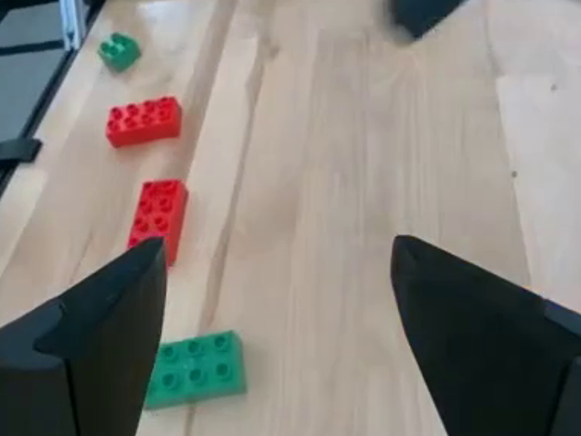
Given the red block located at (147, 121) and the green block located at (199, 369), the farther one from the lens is the red block.
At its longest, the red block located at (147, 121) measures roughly 6.6cm.
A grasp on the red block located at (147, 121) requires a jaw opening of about 3.5cm.
